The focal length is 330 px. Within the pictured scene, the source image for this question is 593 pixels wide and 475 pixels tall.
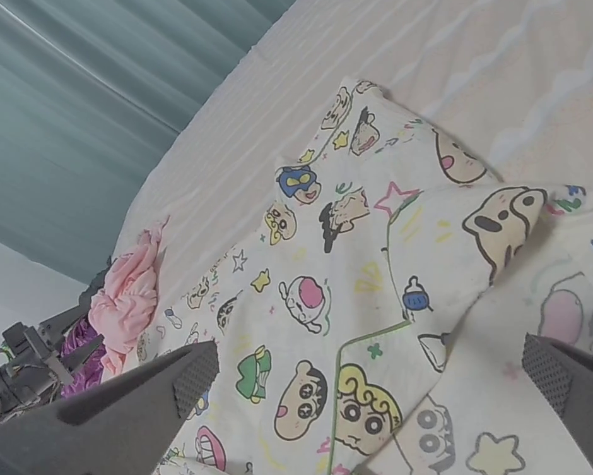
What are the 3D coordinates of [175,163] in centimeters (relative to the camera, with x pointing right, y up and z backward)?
(-42.0, 24.1, -109.4)

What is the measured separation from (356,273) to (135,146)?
1818mm

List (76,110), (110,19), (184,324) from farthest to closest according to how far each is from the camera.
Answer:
(76,110)
(110,19)
(184,324)

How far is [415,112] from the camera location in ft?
0.771

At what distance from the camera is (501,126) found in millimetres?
167

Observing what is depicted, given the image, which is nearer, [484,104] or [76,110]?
[484,104]

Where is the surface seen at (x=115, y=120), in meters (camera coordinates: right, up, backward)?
(-0.975, 0.569, -1.577)

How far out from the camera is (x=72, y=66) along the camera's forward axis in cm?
134.3

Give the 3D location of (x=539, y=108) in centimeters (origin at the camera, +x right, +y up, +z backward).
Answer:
(14.2, 7.3, -14.8)

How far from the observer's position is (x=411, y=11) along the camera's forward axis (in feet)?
1.024

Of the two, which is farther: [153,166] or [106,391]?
[153,166]

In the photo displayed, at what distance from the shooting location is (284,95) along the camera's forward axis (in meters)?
0.510

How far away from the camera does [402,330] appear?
16.8 cm

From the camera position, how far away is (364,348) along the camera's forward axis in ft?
0.557

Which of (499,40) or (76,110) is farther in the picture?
(76,110)

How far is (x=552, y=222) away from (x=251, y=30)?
155.8 centimetres

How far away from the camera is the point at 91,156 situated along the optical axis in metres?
1.710

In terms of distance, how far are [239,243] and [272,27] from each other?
0.994 metres

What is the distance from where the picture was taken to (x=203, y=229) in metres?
0.518

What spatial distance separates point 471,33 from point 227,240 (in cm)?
35.7

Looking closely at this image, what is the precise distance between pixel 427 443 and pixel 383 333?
0.061m

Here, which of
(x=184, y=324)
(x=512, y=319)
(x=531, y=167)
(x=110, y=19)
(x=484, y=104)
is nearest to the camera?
(x=512, y=319)

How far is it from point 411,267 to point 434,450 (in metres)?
0.092
